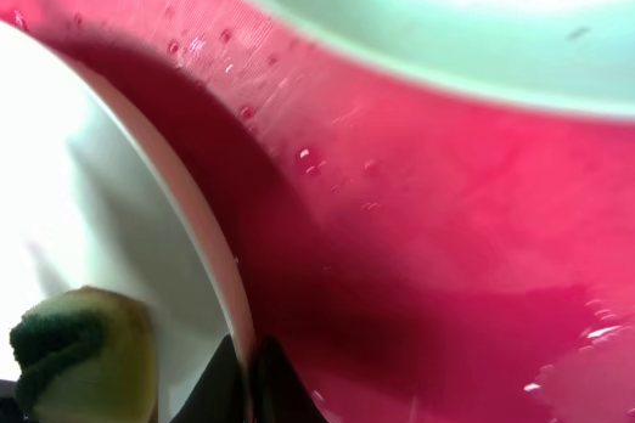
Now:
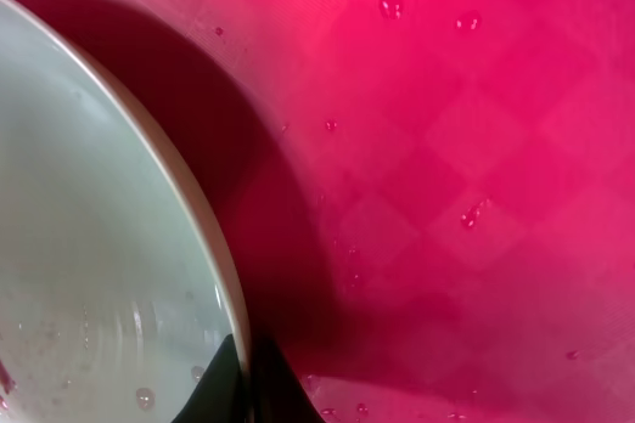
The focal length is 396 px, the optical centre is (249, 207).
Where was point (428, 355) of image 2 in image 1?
out of view
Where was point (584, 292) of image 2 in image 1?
out of view
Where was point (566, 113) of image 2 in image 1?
out of view
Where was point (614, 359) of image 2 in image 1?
out of view
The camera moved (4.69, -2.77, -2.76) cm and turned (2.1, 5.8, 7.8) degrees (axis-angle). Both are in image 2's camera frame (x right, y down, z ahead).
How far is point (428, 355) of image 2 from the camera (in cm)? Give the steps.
Match in image 1: out of view, so can't triangulate
Depth by eye ≈ 8.4 cm
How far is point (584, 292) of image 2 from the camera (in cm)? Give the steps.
Match in image 1: out of view, so can't triangulate
Depth by eye ≈ 7.0 cm
